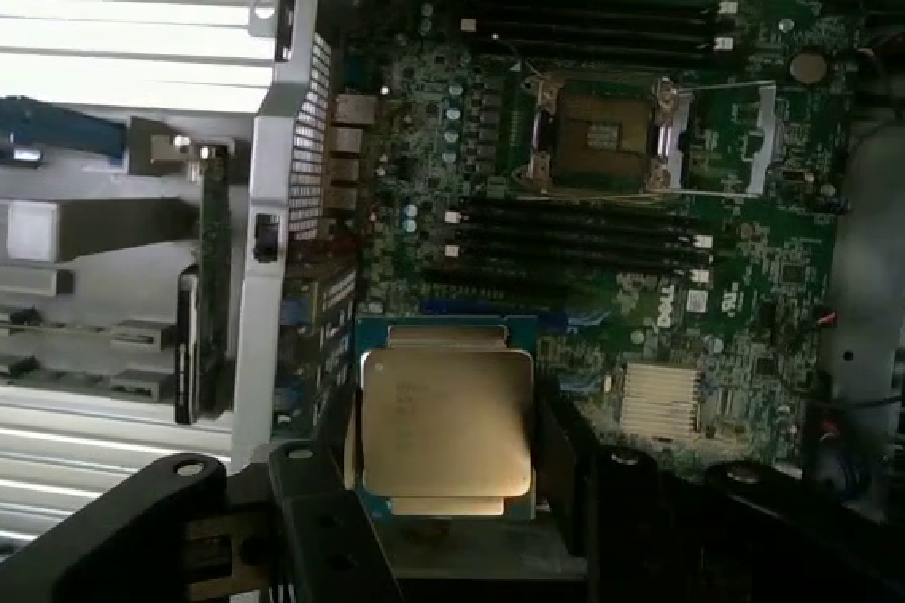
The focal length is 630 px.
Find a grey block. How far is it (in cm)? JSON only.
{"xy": [48, 231], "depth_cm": 29.6}
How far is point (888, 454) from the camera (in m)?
0.374
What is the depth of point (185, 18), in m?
0.432
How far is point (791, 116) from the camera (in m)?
0.372
